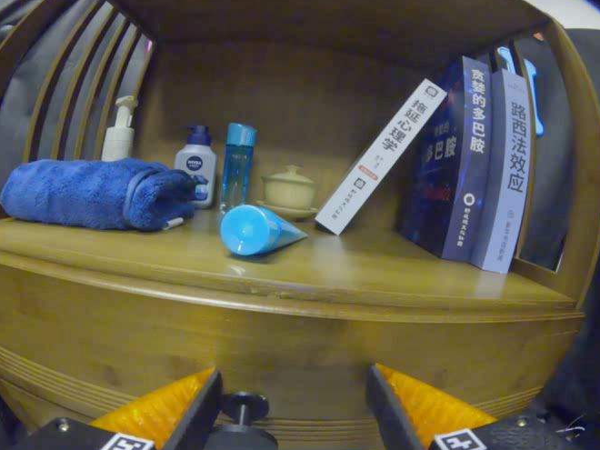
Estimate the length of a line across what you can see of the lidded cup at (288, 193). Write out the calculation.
Actual span ≈ 6.8 cm
Edge pixels: (264, 193), (315, 193)
Span in the image = 315 - 264 = 51 px
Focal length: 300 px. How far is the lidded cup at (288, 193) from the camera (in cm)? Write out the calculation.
Distance = focal length · actual span / span in the image = 300 · 6.8 / 51 = 40.0 cm
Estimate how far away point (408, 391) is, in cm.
11.7
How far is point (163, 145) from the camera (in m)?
0.436
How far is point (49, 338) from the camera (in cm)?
13.1
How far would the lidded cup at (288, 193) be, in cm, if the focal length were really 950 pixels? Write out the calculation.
Distance = focal length · actual span / span in the image = 950 · 6.8 / 51 = 126.7 cm
